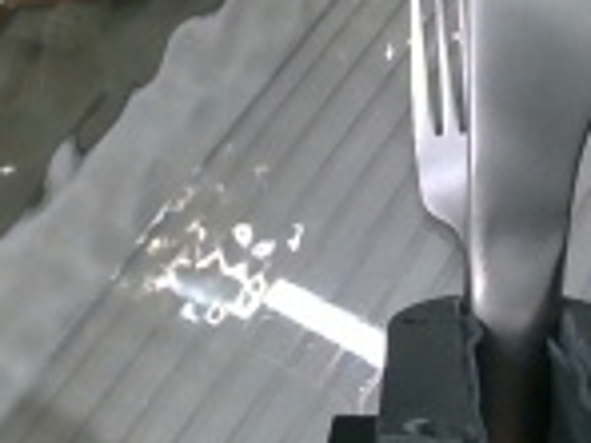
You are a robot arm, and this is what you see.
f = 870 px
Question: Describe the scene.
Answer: Dark gripper jaws at the lower right are around shiny metal cutlery, including a piece with fork tines. Behind it is a grey surface with parallel ridges and bright reflections. A darker area with an uneven edge fills the upper left corner.

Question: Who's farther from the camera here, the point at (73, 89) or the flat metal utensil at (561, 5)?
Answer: I'd go with the point at (73, 89).

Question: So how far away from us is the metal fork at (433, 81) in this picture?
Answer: Approximately 226 mm.

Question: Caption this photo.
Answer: Metal cutlery at a dark gripper above a grey ridged surface.

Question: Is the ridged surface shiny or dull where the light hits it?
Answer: It is shiny, with bright white glints.

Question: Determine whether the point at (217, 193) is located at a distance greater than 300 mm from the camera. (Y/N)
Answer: N.

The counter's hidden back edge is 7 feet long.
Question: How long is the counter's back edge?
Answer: The counter's back edge is 7 feet long.

